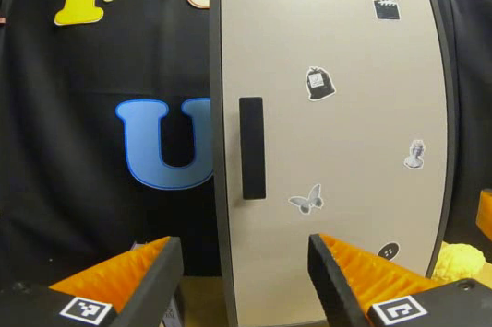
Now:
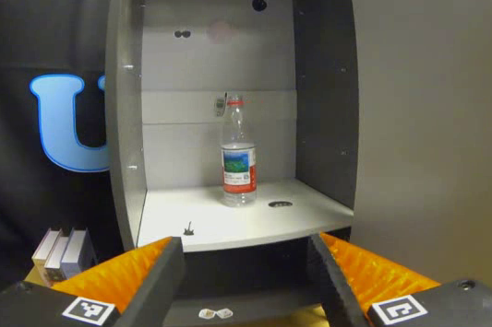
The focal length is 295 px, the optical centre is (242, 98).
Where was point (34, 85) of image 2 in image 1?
[120, 109]
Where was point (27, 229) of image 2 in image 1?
[107, 242]
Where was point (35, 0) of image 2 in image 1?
[114, 29]
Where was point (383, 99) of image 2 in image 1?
[453, 119]
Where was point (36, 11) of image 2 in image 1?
[116, 39]
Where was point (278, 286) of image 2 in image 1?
hidden
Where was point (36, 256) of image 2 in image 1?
hidden
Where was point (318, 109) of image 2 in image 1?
hidden
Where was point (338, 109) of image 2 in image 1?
hidden
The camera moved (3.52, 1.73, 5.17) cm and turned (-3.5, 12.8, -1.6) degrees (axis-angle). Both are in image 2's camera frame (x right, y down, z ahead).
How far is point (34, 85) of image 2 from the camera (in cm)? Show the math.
In image 1: (120, 109)
Lens distortion: too large to triangulate
Depth: about 65.5 cm
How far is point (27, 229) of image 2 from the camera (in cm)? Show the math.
In image 1: (107, 242)
Lens distortion: too large to triangulate
Depth: about 62.0 cm
